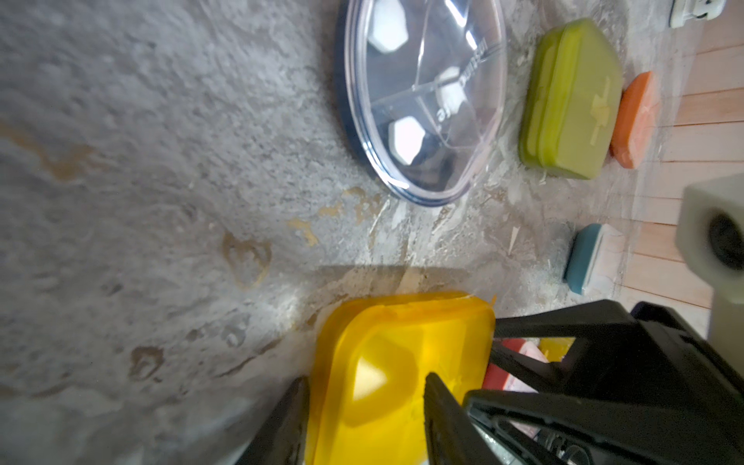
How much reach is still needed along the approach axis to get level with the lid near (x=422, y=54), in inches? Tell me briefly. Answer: Around 1.5 inches to go.
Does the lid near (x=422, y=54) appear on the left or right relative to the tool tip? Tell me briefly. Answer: Pretty sure it's right.
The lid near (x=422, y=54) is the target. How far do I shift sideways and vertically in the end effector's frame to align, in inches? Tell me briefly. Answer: It's 0.7 inches right and 3.9 inches up.
